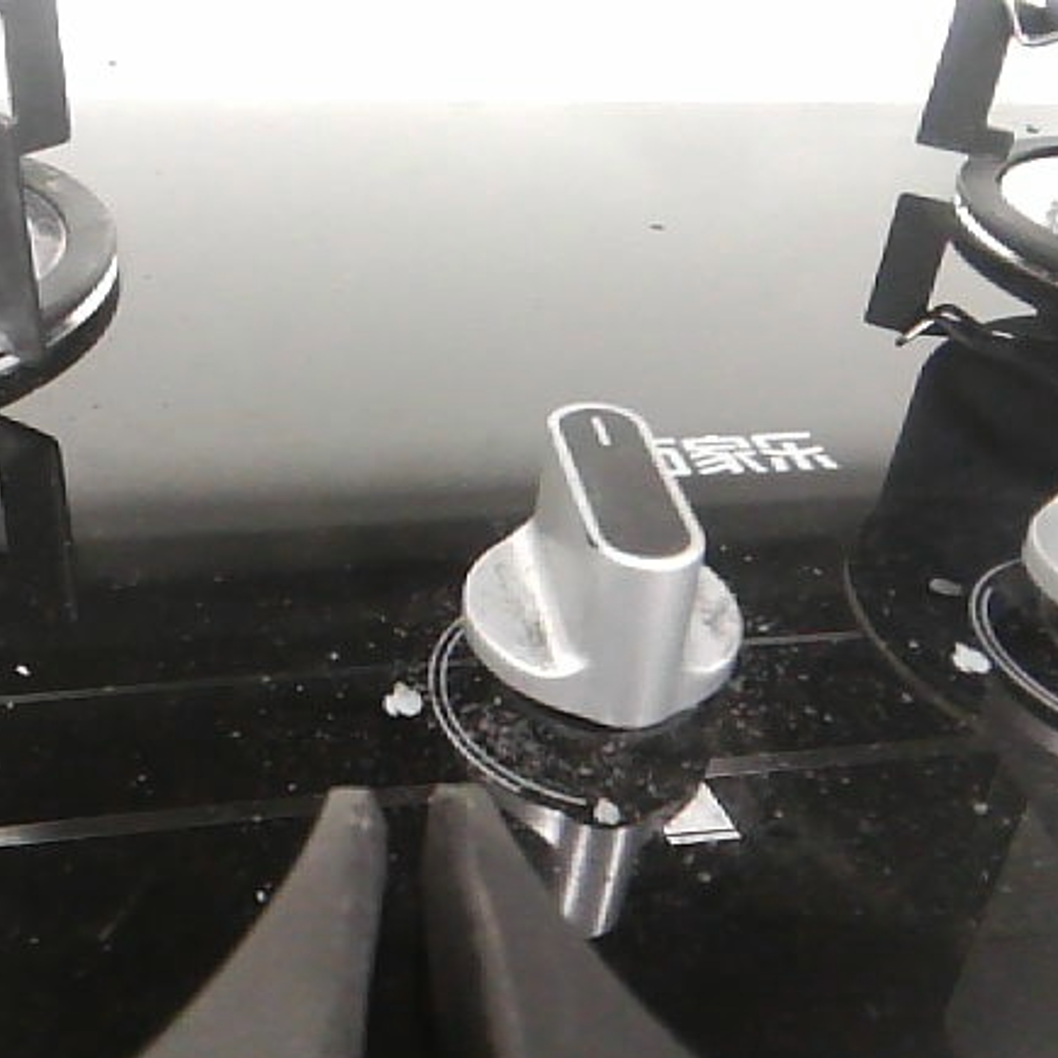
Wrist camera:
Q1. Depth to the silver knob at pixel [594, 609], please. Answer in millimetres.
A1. 170 millimetres

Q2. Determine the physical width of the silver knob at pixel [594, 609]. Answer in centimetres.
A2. 3.9 centimetres

